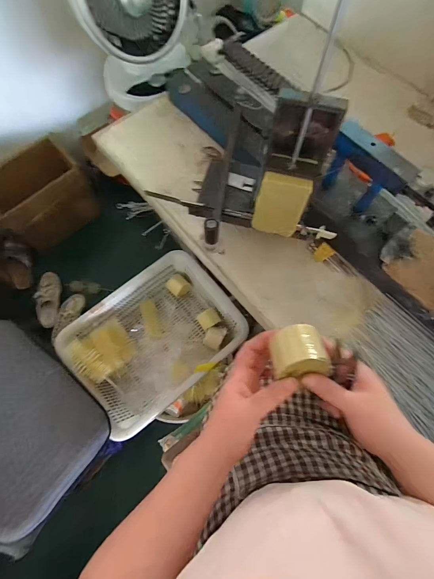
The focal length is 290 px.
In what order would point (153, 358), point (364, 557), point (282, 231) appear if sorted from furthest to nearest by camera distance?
point (153, 358) → point (282, 231) → point (364, 557)

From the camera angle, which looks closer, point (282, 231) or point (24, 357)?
point (282, 231)

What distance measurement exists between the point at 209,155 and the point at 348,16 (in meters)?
0.44

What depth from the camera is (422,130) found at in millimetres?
583

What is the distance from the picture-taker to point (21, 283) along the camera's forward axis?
1.25 meters

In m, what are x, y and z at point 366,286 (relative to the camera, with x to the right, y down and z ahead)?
(0.247, -0.006, 0.478)

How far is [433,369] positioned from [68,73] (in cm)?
142.8

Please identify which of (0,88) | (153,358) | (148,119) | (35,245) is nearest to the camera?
(148,119)

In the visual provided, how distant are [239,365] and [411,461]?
182 mm

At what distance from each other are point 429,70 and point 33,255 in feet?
4.97

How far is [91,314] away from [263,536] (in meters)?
0.64

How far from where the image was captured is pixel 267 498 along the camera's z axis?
0.28 meters

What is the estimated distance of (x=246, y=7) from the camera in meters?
1.09

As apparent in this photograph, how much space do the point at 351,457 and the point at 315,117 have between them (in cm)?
44.3

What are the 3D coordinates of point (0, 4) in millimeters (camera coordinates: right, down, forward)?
(-652, -858, 870)

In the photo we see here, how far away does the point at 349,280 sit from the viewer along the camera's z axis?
47.7cm

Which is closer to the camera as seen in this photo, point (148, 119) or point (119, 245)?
point (148, 119)

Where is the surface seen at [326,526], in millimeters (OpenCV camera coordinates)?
(85, 185, 225)

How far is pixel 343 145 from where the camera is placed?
0.41 meters

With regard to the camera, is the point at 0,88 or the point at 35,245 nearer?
the point at 0,88

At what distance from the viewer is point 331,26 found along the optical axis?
0.65 metres

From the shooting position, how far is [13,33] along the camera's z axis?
3.050ft

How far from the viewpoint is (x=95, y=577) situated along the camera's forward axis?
0.895ft
